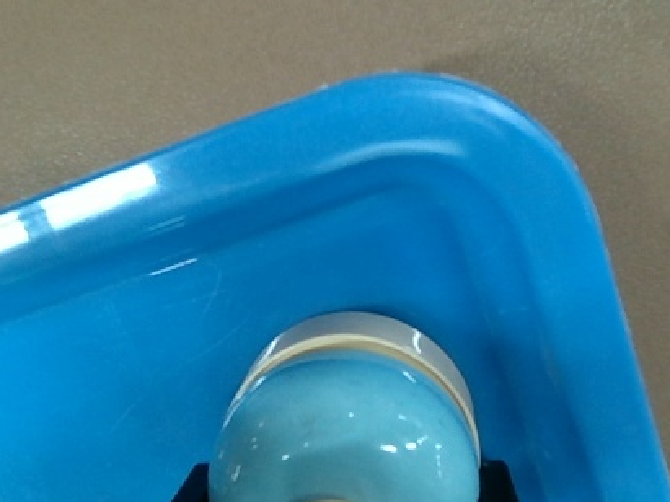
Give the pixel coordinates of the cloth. Cloth not found
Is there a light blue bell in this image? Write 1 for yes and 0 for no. 1
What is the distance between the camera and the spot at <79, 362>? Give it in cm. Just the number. 16.4
